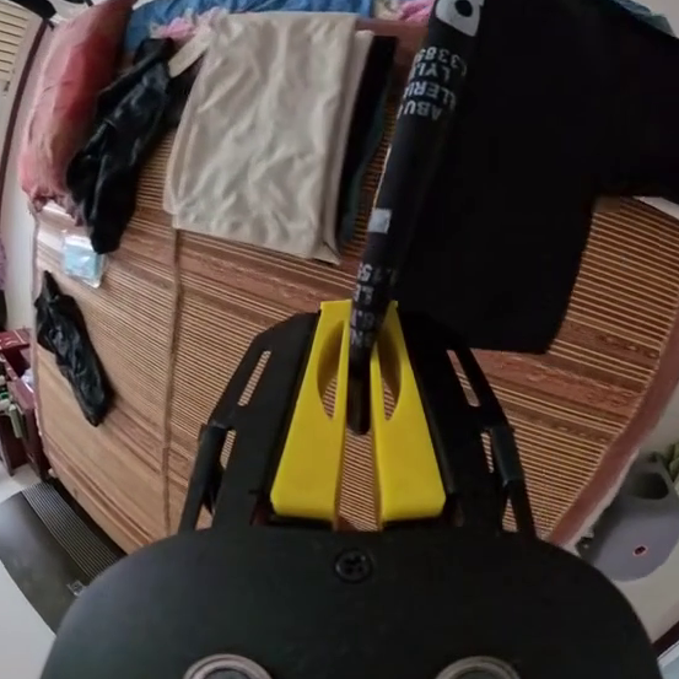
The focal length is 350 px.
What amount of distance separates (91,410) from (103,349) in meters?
0.258

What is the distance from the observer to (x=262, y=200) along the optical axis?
0.404 m

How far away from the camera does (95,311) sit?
2.611 feet

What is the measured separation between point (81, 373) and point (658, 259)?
4.423 ft

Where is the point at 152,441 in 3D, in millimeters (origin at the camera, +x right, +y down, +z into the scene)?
(-482, 272, 813)

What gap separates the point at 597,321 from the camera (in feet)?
1.251

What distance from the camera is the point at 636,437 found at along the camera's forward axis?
0.384 m

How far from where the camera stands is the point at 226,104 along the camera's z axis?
36.9 cm

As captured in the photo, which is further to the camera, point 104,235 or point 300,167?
point 104,235

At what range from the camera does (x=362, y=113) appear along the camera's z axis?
0.408 metres

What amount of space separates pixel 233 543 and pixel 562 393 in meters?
0.497

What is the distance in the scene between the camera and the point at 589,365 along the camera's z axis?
398mm

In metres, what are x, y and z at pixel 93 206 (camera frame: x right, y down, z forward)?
(-0.542, -0.273, 0.611)

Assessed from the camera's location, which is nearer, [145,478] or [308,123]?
[308,123]

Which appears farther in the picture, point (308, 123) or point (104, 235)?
point (104, 235)

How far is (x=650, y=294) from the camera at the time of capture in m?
0.341

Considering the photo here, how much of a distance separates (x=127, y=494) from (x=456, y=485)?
1.250 m

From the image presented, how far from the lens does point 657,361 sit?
35.3 centimetres

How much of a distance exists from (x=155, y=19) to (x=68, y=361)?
3.294 ft

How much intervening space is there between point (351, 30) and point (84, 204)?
2.202 ft

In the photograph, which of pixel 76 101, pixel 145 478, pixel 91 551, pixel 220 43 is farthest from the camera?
pixel 91 551

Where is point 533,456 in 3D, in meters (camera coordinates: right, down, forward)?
(0.289, 0.182, 0.461)

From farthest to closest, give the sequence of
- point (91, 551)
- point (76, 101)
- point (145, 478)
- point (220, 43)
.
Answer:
point (91, 551)
point (145, 478)
point (76, 101)
point (220, 43)
